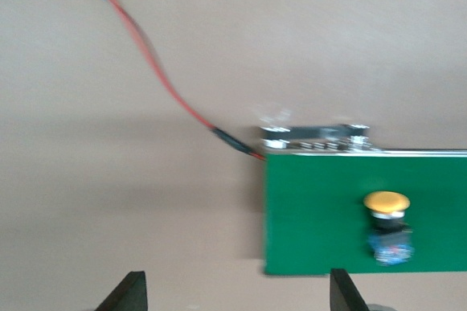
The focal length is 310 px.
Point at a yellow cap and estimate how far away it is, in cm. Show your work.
Pixel: (384, 202)
Opposite edges: (364, 202), (409, 202)
Apparent size = 409 - 364 = 45 px
Physical size ≈ 5.2 cm
Distance from the camera = focal length · physical size / apparent size = 310 · 5.2 / 45 = 35.8 cm
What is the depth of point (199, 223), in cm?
42.3
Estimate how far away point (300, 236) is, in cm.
35.8
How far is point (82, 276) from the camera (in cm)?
43.5
